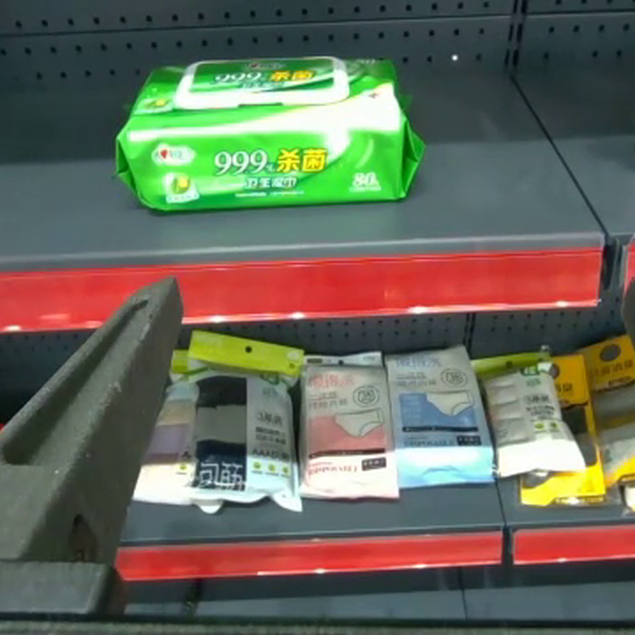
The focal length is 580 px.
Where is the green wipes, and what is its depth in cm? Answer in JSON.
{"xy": [263, 136], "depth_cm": 37.6}
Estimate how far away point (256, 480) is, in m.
0.69
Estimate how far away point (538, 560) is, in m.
0.70
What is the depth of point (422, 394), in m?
0.75
